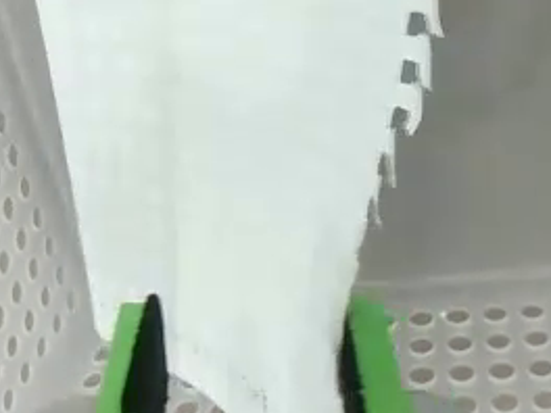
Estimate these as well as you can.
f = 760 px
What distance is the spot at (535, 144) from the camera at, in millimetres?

213 mm.

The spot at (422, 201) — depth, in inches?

9.0 in.

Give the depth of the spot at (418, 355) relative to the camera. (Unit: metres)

0.231 m.

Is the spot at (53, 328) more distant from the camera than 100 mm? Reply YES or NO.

YES.

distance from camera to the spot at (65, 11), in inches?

8.2 in.

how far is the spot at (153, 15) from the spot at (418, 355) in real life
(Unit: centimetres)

12.9 cm.

